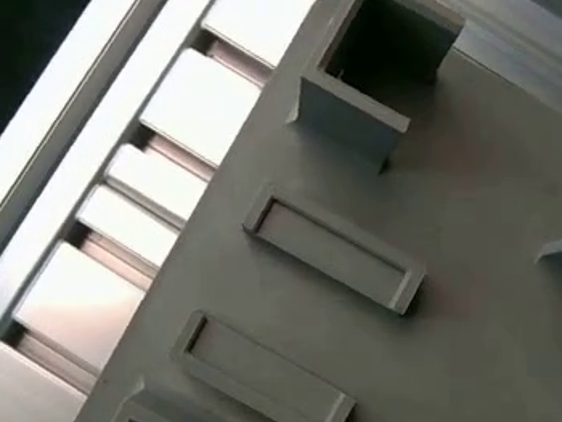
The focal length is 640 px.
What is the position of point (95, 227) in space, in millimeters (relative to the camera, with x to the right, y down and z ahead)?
(-62, 6, 217)

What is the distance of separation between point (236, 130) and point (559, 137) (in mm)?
109

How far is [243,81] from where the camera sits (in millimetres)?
226

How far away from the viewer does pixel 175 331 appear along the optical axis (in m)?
0.20

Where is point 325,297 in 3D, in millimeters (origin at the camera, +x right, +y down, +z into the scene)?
(15, 29, 207)

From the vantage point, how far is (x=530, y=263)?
209 millimetres

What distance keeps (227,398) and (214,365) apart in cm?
1.5

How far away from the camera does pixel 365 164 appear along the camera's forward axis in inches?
8.41

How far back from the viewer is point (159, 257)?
215mm

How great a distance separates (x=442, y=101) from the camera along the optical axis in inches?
8.60

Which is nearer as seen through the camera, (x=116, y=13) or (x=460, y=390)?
(x=460, y=390)

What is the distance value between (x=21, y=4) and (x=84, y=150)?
3.257 ft

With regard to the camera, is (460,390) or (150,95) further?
(150,95)

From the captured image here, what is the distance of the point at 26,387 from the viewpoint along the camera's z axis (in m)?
0.21

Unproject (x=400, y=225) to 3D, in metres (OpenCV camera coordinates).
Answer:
(0.040, 0.005, 0.211)

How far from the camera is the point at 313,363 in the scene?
204 millimetres

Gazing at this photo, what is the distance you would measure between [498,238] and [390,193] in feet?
0.13

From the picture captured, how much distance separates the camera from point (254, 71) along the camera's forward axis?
227mm

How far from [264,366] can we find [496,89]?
121 millimetres

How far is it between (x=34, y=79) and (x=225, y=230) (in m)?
0.96
